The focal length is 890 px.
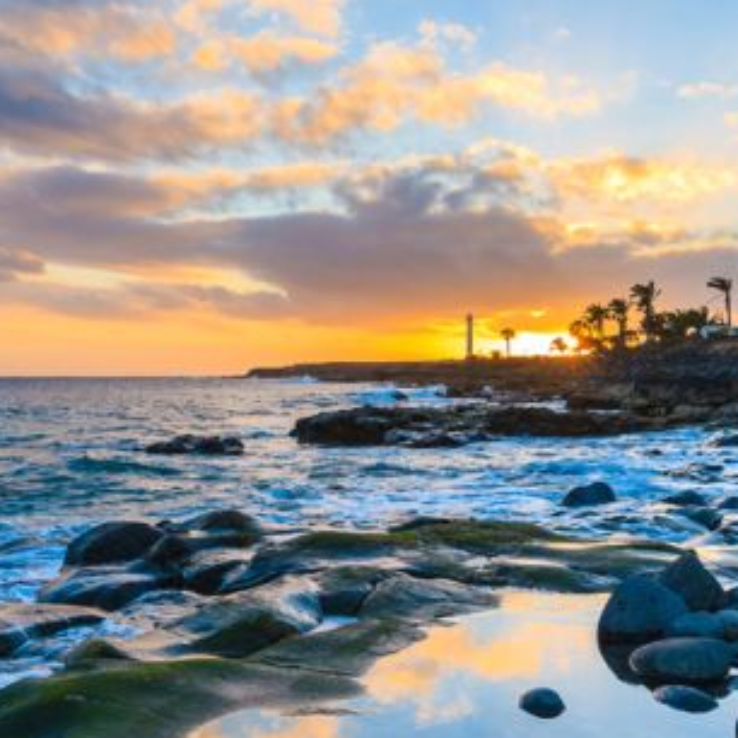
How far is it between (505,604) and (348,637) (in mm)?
2203

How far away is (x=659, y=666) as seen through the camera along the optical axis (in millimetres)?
6840

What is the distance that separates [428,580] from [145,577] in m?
3.56

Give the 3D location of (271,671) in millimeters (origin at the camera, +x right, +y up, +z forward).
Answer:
(-766, -2364, 6810)

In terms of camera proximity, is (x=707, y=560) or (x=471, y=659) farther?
(x=707, y=560)

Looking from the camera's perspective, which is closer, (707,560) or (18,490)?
(707,560)

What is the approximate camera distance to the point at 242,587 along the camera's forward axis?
34.0 feet

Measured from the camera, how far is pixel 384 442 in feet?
118

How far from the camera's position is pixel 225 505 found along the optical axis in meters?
19.0

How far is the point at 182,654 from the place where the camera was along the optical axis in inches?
289

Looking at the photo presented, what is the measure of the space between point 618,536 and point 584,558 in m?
1.96

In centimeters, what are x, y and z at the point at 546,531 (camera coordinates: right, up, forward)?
(251, -238, 1323)

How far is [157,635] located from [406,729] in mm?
3251

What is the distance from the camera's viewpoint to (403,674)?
6.90 m

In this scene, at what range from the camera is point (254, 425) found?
50128 mm

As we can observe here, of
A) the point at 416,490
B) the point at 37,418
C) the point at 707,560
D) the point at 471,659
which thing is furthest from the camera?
the point at 37,418

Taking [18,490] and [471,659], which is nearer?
[471,659]

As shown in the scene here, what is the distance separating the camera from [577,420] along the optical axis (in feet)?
116

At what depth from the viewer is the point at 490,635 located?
8043mm

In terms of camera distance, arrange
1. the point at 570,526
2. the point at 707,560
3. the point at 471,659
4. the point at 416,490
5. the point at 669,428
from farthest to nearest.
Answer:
the point at 669,428 > the point at 416,490 > the point at 570,526 > the point at 707,560 > the point at 471,659

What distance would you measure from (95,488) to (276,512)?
23.7ft

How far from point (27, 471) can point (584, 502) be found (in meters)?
16.8

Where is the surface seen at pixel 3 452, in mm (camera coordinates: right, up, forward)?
(-13892, -3182, 32430)
